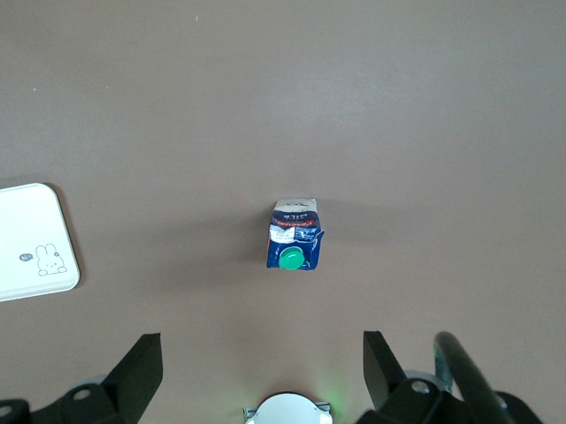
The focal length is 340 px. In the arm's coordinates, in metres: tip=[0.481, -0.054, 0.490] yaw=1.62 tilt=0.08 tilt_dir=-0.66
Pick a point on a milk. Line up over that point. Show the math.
Milk: at (295, 234)
Spot straight below the gripper: (288, 206)
Gap right in the picture ≈ 0.013 m
Gap up in the picture ≈ -0.021 m
Picture right, in the arm's axes = (cos(yaw), sin(yaw)) = (cos(1.62), sin(1.62)) = (-0.049, 0.999)
Picture up, in the arm's axes = (-sin(yaw), cos(yaw)) = (-0.999, -0.049)
Move = gap right × picture right + gap up × picture up = 0.013 × (-0.049, 0.999) + (-0.021) × (-0.999, -0.049) = (0.020, 0.014) m
Target = tip + move = (0.481, -0.054) + (0.020, 0.014) = (0.501, -0.040) m
Distance to move = √(0.020² + 0.014²) = 0.024 m
Lined up before moving (within 0.02 m)? 0.024 ≥ 0.02, so no
